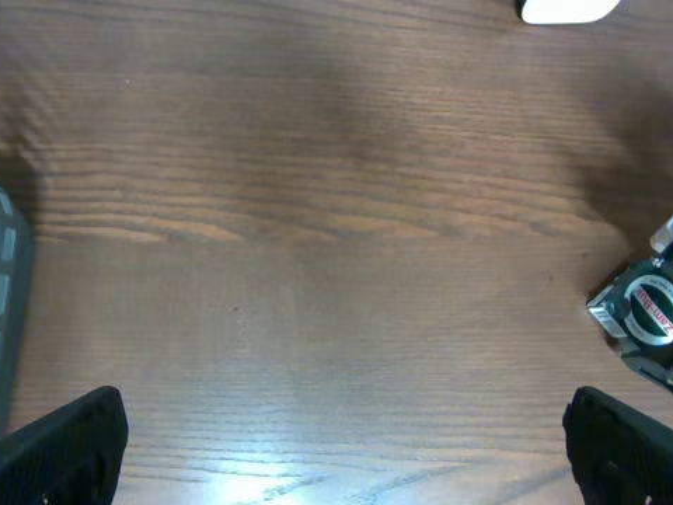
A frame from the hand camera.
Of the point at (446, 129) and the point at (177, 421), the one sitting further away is the point at (446, 129).
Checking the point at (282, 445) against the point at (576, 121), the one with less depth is the point at (282, 445).
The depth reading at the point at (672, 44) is four hundred thirty-two millimetres.
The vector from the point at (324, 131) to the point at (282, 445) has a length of two hundred fifty-seven millimetres.
